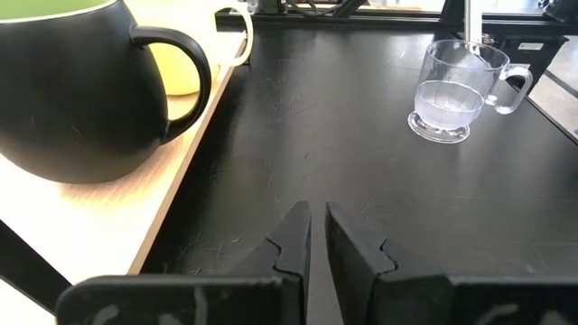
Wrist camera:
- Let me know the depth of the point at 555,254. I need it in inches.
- 8.9 in
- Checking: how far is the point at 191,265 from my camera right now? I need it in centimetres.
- 21.2 cm
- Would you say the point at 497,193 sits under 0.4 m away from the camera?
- yes
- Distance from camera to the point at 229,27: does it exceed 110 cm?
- no
